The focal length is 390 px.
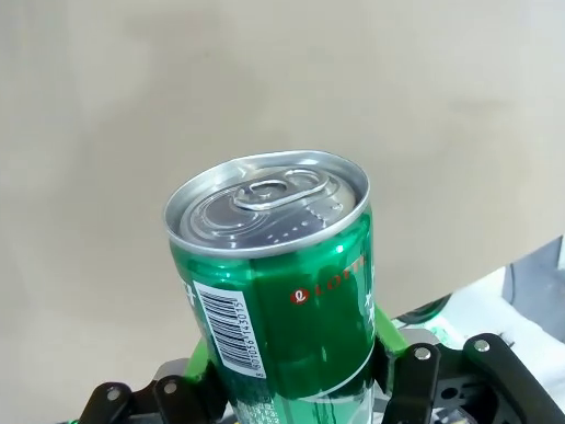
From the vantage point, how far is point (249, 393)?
111 mm

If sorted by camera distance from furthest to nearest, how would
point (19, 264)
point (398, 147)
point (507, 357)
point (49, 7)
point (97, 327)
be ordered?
point (398, 147)
point (97, 327)
point (19, 264)
point (49, 7)
point (507, 357)

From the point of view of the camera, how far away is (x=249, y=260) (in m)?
0.090

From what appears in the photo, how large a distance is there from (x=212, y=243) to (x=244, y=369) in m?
0.039

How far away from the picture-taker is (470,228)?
486 millimetres

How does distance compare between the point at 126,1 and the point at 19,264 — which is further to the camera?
the point at 19,264

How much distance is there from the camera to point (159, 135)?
0.319 metres

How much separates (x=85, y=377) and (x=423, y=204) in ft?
1.403

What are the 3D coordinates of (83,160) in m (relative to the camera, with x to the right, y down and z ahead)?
(-0.167, -0.044, 0.303)

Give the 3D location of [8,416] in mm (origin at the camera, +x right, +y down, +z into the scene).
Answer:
(-327, 241, 345)

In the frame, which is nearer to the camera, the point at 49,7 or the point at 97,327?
the point at 49,7

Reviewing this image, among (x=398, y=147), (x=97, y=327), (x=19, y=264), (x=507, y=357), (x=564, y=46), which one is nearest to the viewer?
(x=507, y=357)

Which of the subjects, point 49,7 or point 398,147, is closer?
point 49,7

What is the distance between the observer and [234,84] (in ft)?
1.074

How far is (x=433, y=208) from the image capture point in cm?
45.1

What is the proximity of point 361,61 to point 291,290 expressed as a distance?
0.322m

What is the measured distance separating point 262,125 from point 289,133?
2.8 centimetres

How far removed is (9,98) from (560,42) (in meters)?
0.681

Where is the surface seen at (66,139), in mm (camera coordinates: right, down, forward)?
(-179, -61, 292)

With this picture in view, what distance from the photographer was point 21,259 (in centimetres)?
30.7

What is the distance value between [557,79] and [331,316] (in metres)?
0.587

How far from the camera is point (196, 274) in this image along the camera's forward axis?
9.6 centimetres

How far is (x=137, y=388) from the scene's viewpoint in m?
0.391
